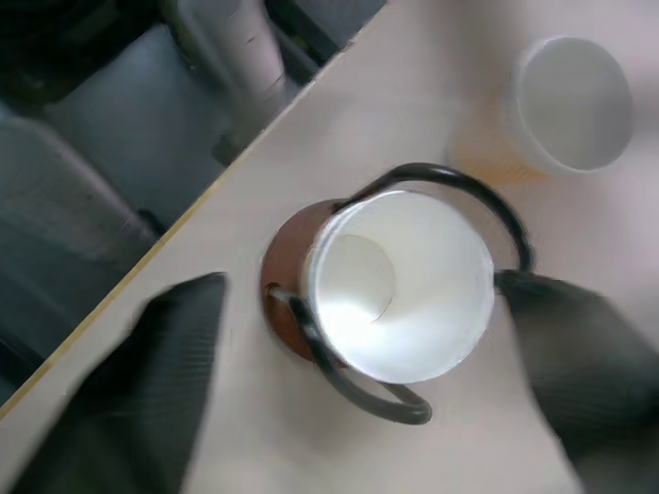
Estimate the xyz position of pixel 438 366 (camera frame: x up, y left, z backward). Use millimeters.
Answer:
(-45, -43, -152)

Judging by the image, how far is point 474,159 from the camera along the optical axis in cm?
24.6

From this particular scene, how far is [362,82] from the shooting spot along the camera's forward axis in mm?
270

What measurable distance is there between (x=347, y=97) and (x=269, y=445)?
0.222 meters

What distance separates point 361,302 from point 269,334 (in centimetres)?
5.9

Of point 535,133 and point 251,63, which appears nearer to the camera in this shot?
point 535,133

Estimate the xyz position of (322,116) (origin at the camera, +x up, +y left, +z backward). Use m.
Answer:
(0.085, 0.001, -0.263)

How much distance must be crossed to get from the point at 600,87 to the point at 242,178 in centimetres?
19.9

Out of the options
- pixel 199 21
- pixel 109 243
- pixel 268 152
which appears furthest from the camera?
pixel 109 243

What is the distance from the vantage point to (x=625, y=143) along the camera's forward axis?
0.648 ft

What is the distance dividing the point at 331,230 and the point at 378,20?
194mm

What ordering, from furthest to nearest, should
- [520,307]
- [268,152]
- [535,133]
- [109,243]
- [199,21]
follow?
[109,243], [199,21], [268,152], [535,133], [520,307]

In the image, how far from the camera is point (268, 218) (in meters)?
0.249

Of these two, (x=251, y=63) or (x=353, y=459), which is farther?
(x=251, y=63)

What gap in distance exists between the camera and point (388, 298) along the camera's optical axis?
253mm

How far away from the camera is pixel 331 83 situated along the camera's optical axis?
0.266 meters

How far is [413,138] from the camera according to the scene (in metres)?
0.273

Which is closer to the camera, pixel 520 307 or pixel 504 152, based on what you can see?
pixel 520 307

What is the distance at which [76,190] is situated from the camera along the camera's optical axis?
1.262ft

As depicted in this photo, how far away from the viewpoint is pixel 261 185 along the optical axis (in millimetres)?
250

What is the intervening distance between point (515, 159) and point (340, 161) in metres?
0.103

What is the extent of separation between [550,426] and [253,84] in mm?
432

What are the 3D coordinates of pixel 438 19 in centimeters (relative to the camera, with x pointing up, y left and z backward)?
(16.3, -8.1, -28.7)
